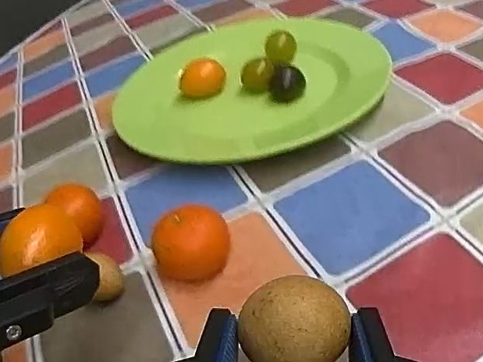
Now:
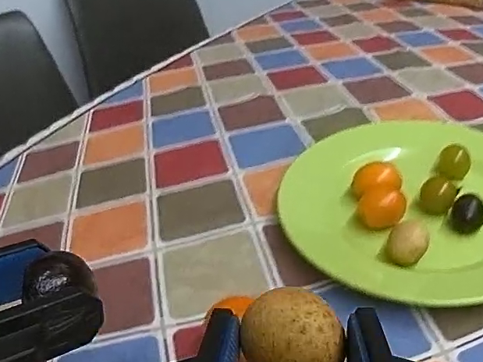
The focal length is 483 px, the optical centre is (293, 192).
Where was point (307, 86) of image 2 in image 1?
[159, 21]
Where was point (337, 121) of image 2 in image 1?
[181, 41]
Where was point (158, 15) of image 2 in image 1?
out of view
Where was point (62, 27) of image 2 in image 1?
out of view
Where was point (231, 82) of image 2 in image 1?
[93, 33]
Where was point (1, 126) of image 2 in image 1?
out of view
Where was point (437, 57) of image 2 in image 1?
out of view
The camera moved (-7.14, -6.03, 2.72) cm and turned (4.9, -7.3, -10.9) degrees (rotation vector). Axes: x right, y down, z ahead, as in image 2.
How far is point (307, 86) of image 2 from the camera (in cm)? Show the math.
In image 1: (159, 21)
Lens distortion: too large to triangulate
Depth ≈ 56.3 cm
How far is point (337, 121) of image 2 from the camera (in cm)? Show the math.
In image 1: (181, 41)
Lens distortion: too large to triangulate
Depth ≈ 47.9 cm
